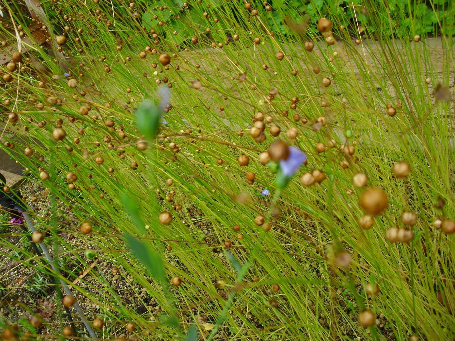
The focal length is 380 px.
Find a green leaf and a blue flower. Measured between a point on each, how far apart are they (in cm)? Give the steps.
Green leaf: pixel (147, 258), depth ~ 10.0 cm
Blue flower: pixel (292, 161), depth ~ 11.5 cm
Difference in the image plane ~ 4.8 cm
Depth difference = 11.5 - 10.0 = 1.5 cm
Straight-line distance = sqrt(difference in the image plane**2 + depth difference**2) = sqrt(4.8**2 + 1.5**2) = 5.0 cm
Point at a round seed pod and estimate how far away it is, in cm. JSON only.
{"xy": [374, 200], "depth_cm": 10.6}
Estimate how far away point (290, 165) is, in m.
0.113
